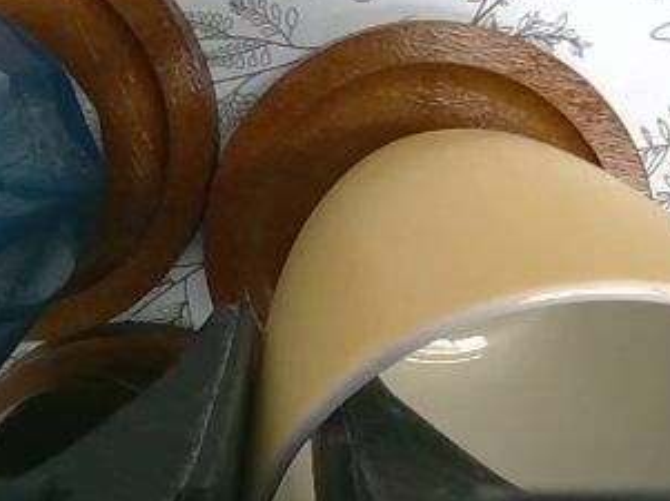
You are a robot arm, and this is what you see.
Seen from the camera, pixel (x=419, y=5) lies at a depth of 209 mm.
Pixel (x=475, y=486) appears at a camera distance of 79 mm.
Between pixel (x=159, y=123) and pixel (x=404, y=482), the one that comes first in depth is pixel (x=404, y=482).
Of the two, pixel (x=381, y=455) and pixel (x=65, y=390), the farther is pixel (x=65, y=390).
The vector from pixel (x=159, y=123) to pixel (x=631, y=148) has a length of 112 mm.
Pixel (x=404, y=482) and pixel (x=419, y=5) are 154 mm apart.
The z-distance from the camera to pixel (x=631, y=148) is 206 mm.
